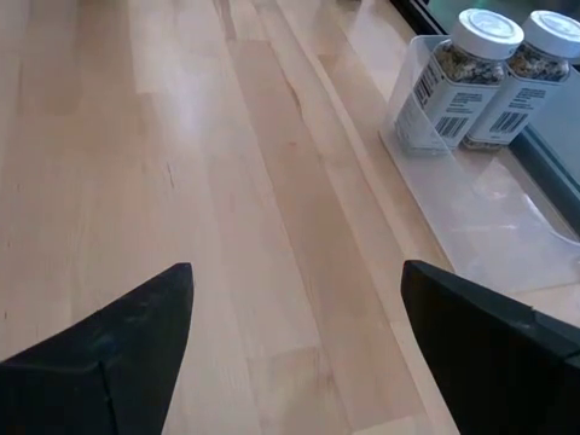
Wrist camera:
**Question:** Who's closer to the camera, the spot at (526, 355) or the spot at (135, 192)?
**Answer:** the spot at (526, 355)

**Question:** Depth estimate for the spot at (366, 247), please. A rough figure will do. Spell it out.
**Answer:** twenty-nine centimetres

**Question:** The spot at (38, 69) vs the spot at (98, 235): is the first one nearer the camera?
**Answer:** nope

**Question:** For this image, determine the depth of the spot at (128, 262). A rough figure will do. Spell it out.
**Answer:** twenty-four centimetres

